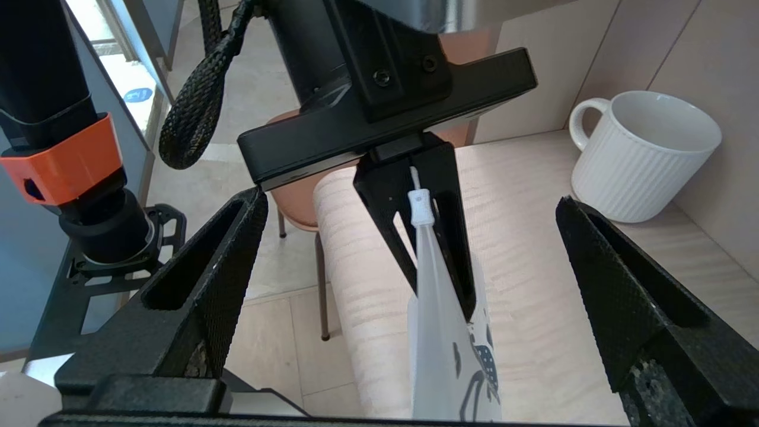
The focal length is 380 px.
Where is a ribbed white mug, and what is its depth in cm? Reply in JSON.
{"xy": [640, 155], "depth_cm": 31.4}
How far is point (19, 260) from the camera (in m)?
0.816
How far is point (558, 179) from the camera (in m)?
0.412
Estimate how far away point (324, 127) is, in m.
0.135
